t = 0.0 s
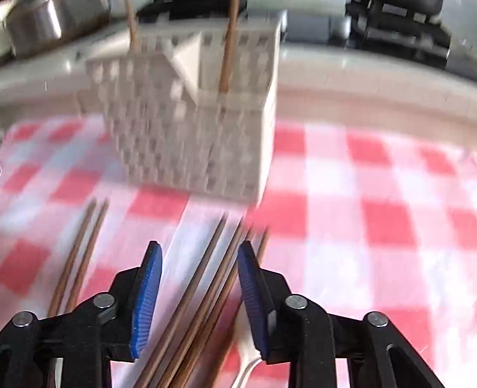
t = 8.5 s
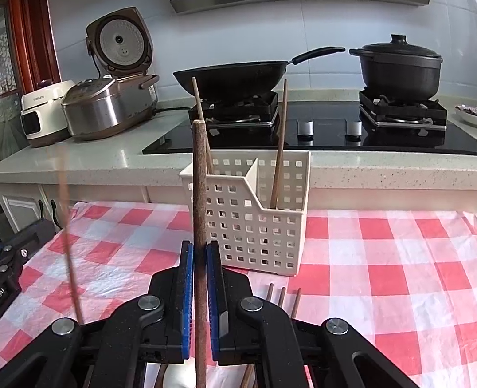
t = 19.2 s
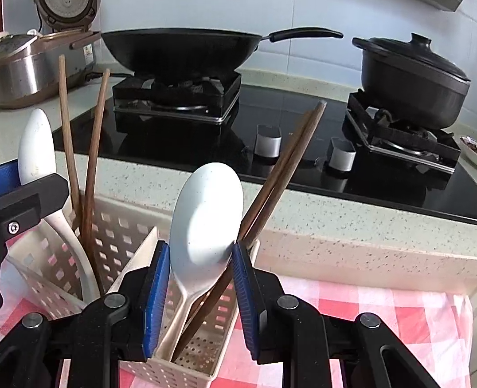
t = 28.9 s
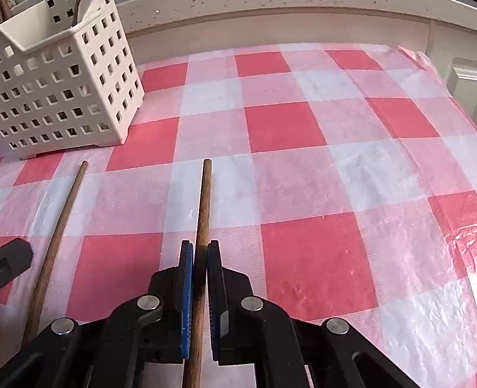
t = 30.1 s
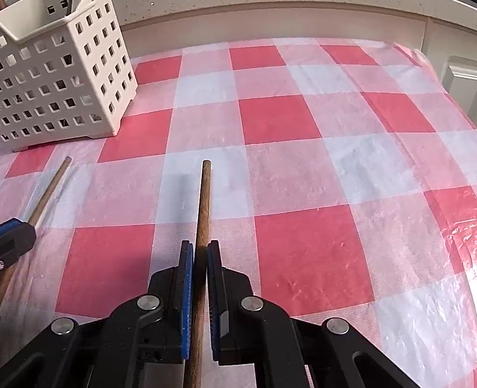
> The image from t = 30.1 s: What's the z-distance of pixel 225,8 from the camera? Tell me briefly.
Roughly 26.6cm.
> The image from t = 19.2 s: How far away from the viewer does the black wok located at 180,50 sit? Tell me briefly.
Estimated at 36.6cm.
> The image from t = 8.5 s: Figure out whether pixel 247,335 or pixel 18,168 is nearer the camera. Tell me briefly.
Pixel 247,335 sits closer.
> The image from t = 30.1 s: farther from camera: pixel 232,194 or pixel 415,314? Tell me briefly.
That's pixel 232,194.
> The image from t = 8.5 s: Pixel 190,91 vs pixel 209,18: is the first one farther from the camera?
No.
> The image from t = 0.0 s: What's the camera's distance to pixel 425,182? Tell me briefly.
About 27.4cm.
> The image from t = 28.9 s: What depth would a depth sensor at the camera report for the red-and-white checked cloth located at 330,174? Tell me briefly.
Looks like 17.2cm.
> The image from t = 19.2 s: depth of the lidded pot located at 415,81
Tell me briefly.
34.9cm from the camera.
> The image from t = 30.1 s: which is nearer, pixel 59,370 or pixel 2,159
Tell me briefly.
Pixel 59,370 is closest.
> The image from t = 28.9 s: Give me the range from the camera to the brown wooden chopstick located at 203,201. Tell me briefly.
16.1cm.
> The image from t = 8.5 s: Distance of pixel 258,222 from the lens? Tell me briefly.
About 32.3cm.
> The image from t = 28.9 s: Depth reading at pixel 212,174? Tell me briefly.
Maybe 18.2cm.
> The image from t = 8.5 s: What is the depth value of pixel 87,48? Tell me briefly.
About 98.3cm from the camera.
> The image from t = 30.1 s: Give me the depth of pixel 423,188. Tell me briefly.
15.3cm or so.
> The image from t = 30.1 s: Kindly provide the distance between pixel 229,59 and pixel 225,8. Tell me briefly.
About 6.8cm.
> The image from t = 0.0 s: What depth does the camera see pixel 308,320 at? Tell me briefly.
Maybe 6.9cm.
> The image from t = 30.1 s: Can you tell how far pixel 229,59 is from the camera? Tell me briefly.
About 27.5cm.
